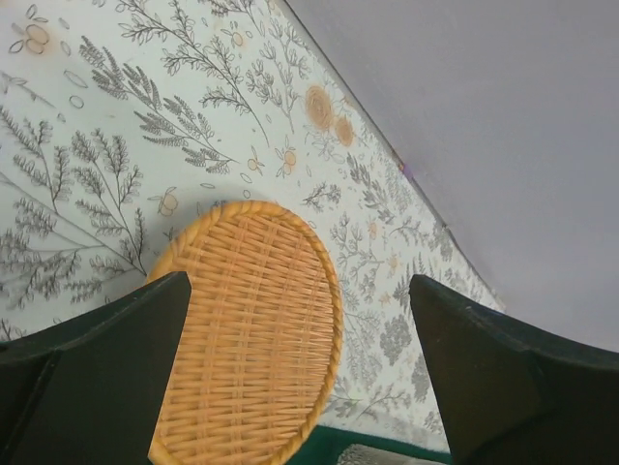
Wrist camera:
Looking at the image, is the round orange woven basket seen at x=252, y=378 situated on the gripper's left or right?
left
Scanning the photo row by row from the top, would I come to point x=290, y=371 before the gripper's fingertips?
no
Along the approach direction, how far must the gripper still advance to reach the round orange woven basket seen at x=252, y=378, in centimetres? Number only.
0.7
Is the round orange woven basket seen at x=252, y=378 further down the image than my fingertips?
yes
